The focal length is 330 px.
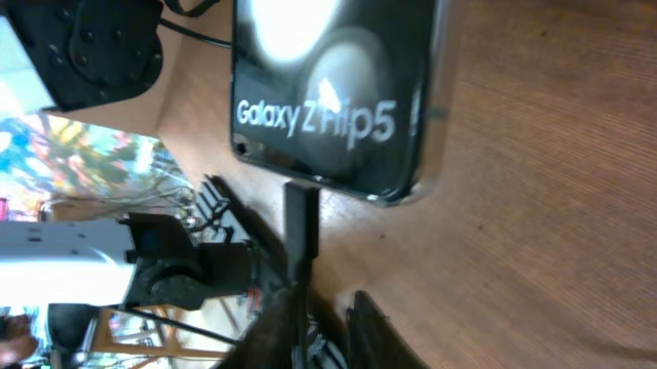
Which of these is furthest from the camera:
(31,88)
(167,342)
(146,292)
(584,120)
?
(167,342)

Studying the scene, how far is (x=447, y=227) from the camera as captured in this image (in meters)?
0.267

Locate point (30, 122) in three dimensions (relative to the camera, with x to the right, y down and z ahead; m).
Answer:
(-1.808, -0.373, 2.019)

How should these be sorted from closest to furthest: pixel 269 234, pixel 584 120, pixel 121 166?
pixel 584 120, pixel 269 234, pixel 121 166

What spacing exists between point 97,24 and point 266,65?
0.516 feet

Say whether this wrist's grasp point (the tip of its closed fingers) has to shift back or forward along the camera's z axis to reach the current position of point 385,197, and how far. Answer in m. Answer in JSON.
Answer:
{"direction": "back", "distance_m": 0.035}

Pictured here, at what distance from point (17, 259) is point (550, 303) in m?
0.371

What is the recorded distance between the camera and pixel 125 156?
2458 mm

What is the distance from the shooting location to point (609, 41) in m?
0.207

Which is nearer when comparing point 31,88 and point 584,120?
point 31,88

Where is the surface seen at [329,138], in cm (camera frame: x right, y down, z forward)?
(0.1, -0.9, 7.1)

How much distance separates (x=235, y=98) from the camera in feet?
0.324

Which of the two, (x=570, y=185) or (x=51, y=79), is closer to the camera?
(x=51, y=79)

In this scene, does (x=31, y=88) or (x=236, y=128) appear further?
(x=31, y=88)

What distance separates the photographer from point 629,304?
18.6 centimetres

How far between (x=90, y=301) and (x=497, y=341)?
12.80 inches

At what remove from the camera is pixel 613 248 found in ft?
0.635

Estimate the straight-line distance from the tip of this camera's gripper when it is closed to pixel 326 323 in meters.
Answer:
0.273

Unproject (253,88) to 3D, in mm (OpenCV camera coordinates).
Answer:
(-20, -26, 91)

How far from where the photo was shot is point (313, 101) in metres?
0.074

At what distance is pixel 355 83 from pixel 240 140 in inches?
1.81

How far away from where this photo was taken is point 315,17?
0.072m

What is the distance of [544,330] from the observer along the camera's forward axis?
8.36 inches

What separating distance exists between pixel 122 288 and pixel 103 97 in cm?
17.5

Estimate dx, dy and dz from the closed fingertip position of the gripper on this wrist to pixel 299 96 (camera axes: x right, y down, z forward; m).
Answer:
(-0.006, -0.055, -0.017)

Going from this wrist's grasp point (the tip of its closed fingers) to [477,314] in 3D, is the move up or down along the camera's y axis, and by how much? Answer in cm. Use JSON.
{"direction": "down", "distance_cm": 6.1}

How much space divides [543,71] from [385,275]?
20.2cm
